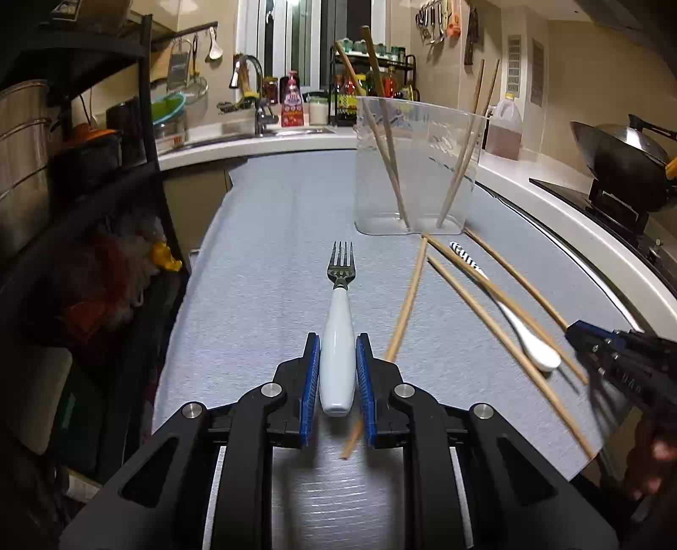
- the grey counter near (262, 263) to the point at (125, 326) dist (centimeters): 59.7
- direct distance the white spoon near (525, 339)–the fork near (338, 316) (centimeters): 14.7
- more distant of the grey counter near (262, 263) / the white spoon near (525, 339): grey counter
